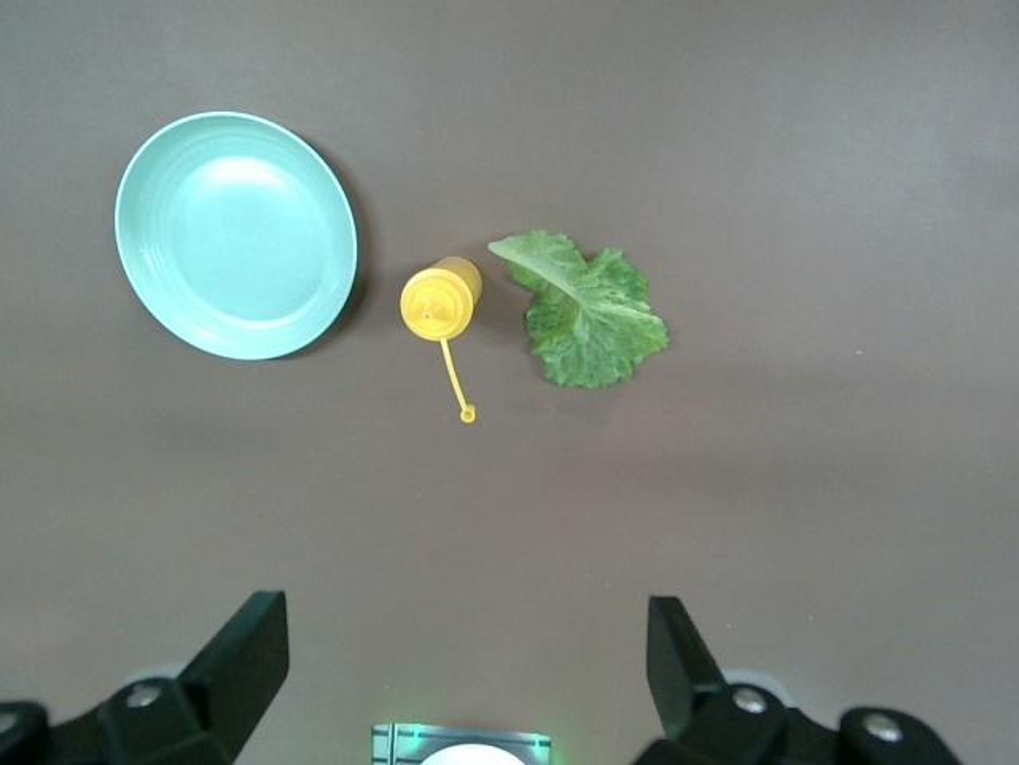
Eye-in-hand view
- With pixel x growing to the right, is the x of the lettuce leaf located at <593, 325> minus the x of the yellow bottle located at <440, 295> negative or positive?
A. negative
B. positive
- B
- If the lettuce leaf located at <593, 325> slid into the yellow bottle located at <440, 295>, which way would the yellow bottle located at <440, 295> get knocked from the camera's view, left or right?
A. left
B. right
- A
